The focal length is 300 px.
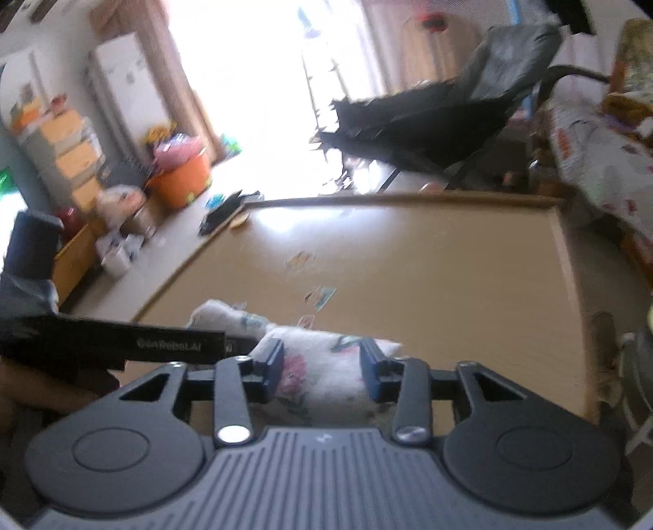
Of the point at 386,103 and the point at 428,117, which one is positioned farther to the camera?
the point at 386,103

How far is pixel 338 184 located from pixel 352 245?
1.109m

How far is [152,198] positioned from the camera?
1945 mm

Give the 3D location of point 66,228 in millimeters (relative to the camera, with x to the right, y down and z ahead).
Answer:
(-1718, -306, 1470)

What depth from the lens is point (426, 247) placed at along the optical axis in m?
0.302

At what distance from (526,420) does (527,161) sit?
1416 millimetres

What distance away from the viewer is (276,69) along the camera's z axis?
275.7cm

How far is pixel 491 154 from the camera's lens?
1140 millimetres

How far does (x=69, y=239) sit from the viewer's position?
4.943 ft

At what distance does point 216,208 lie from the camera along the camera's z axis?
1.129 m

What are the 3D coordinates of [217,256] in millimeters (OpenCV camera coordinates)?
(-149, -26, 409)

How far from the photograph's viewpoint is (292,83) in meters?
2.836

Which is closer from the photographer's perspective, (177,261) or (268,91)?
(177,261)

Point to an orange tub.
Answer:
(180,179)

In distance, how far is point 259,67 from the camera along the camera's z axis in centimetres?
271.0

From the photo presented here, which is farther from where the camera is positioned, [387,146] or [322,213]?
[387,146]

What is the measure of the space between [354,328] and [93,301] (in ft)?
6.255

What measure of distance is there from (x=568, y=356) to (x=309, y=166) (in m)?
1.959
